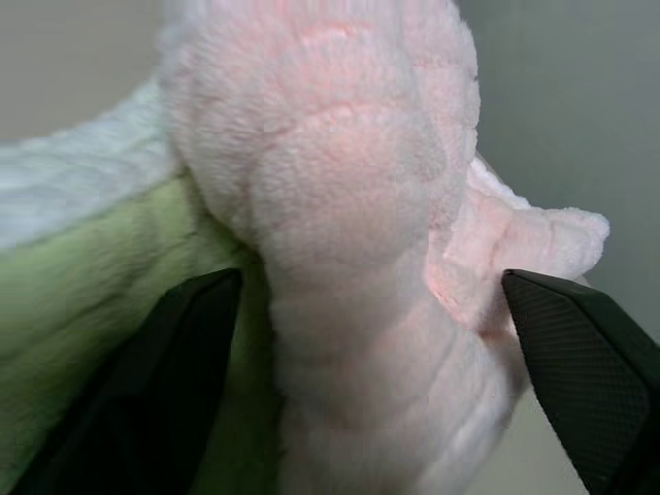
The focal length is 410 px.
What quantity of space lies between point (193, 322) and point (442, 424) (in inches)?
1.87

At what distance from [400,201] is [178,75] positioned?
0.05 metres

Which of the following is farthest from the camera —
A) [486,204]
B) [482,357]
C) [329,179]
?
[486,204]

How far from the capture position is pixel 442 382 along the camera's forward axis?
7.3 cm

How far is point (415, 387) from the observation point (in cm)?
6.9

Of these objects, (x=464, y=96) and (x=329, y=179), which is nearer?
(x=329, y=179)

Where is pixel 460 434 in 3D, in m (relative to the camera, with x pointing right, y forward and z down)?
(0.025, 0.076, 0.035)

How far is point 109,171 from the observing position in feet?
0.26

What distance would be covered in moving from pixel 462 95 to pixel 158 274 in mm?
77

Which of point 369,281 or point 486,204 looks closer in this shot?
point 369,281

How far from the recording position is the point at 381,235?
0.215ft

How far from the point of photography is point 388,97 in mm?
64

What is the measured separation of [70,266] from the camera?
67 millimetres

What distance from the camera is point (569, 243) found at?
0.12m

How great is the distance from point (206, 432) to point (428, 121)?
7.0cm

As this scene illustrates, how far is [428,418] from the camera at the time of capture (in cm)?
7.0

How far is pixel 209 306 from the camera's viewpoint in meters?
0.07

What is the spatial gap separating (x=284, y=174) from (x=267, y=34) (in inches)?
0.96

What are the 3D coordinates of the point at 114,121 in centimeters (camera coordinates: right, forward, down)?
(-4.9, 9.3, -2.9)

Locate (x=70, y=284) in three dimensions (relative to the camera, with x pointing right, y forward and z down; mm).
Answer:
(-44, 68, 6)

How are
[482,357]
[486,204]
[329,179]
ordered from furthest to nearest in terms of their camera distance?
1. [486,204]
2. [482,357]
3. [329,179]

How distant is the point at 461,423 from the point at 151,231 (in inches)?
2.77
